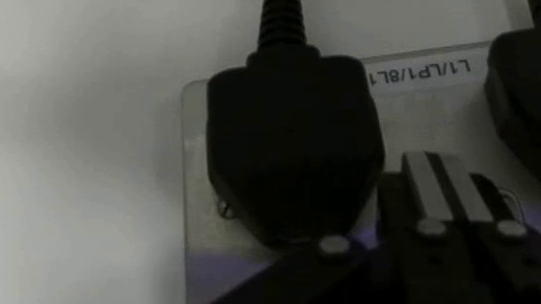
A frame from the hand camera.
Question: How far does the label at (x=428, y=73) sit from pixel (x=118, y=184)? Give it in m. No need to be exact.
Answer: 0.10 meters.

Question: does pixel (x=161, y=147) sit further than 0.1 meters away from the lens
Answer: Yes.

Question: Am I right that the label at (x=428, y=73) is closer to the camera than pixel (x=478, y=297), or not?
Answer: No.

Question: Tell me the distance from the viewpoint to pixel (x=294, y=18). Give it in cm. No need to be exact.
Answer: 19 centimeters.

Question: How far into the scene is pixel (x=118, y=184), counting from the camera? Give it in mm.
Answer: 199 millimeters.

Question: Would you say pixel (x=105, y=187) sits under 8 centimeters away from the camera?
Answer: No.

